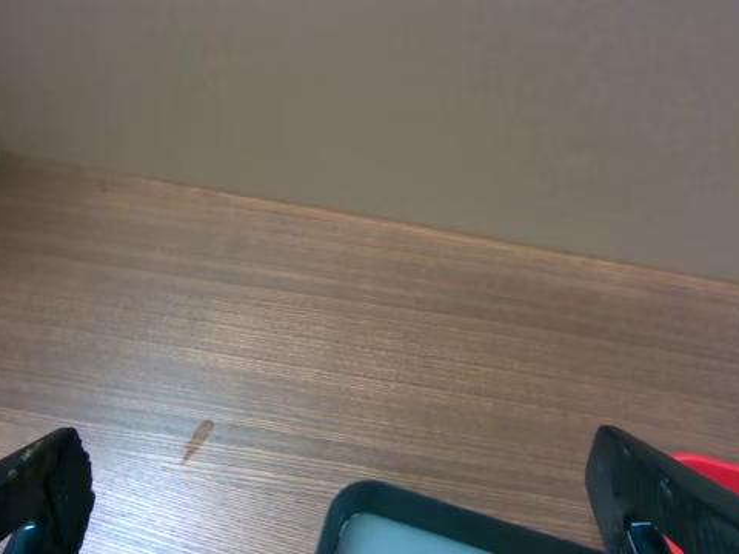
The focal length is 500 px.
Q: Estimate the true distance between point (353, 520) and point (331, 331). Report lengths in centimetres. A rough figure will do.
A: 15 centimetres
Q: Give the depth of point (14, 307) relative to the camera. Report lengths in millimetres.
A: 409 millimetres
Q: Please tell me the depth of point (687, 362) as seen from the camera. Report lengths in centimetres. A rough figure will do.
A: 42 centimetres
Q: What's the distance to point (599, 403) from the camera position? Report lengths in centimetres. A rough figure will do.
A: 39 centimetres
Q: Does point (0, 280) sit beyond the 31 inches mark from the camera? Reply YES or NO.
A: NO
